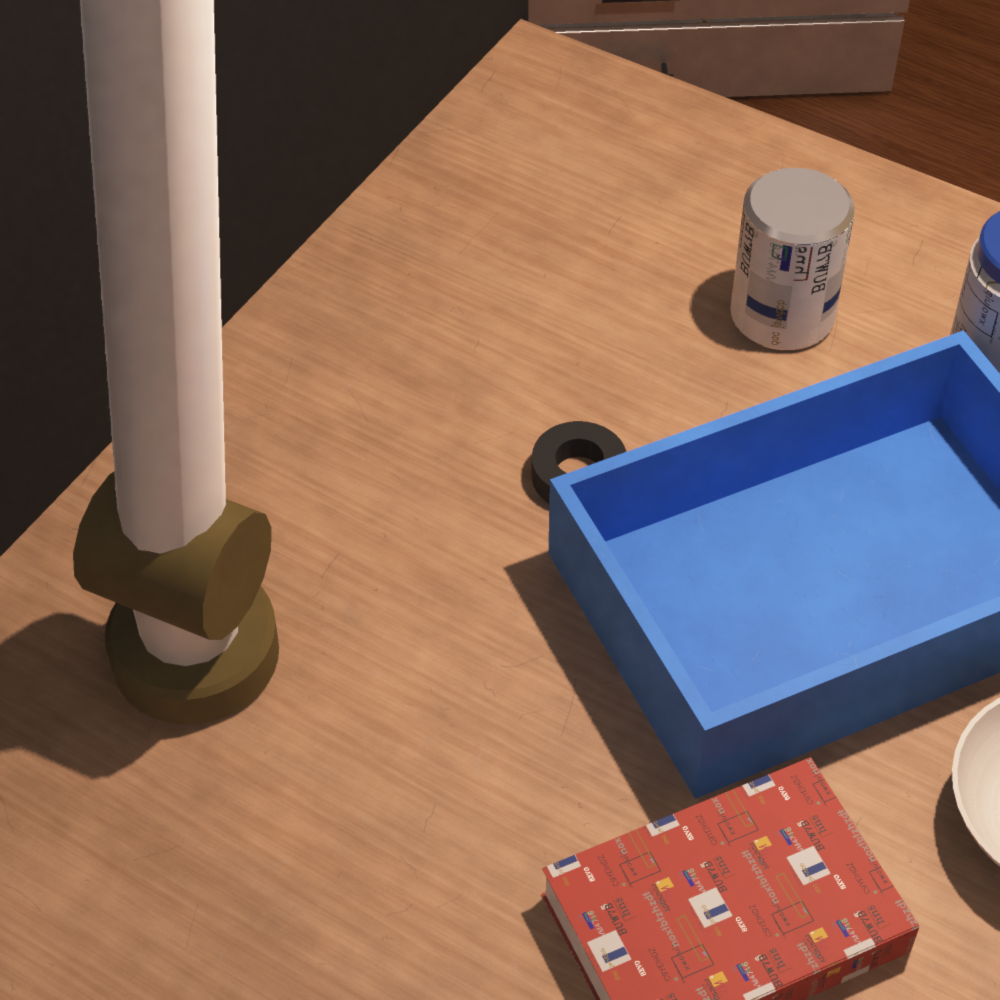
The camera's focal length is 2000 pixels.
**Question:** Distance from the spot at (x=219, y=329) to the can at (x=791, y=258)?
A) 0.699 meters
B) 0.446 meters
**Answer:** B) 0.446 meters

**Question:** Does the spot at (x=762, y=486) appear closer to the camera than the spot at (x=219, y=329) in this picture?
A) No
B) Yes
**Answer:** A) No

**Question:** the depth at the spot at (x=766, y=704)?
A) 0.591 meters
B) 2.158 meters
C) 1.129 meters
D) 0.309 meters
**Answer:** C) 1.129 meters

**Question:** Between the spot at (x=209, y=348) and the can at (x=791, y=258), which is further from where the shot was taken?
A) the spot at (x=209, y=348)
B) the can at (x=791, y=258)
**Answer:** B) the can at (x=791, y=258)

